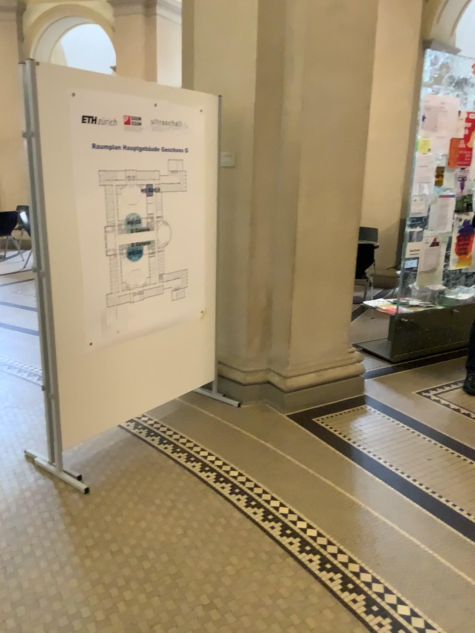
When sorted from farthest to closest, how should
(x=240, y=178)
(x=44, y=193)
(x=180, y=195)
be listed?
1. (x=240, y=178)
2. (x=180, y=195)
3. (x=44, y=193)

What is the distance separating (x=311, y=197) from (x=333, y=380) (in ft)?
4.09

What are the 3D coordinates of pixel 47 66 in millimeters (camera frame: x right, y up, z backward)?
(-806, 1044, -2213)

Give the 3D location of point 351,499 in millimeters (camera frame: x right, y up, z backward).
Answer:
(542, -888, -2525)

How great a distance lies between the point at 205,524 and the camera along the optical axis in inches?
91.9

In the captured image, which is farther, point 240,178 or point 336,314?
point 336,314

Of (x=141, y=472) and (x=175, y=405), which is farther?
(x=175, y=405)

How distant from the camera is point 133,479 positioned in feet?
8.68

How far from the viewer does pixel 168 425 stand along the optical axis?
127 inches

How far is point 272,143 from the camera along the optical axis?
3209 mm

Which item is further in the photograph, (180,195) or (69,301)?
(180,195)

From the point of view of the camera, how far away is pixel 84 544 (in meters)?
2.19

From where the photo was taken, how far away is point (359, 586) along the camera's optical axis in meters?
2.00

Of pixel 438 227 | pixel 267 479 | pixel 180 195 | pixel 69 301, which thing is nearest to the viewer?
pixel 69 301

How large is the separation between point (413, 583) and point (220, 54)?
3010 millimetres

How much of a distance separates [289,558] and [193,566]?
0.39 m

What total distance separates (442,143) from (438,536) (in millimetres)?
3026

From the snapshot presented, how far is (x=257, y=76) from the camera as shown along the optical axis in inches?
122

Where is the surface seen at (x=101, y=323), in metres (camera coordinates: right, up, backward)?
(-0.70, -0.05, -2.70)

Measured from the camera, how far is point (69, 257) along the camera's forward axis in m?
2.47

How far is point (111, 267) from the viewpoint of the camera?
2676mm

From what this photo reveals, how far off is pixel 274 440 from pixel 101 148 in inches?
72.8

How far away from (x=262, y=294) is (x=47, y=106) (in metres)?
1.72
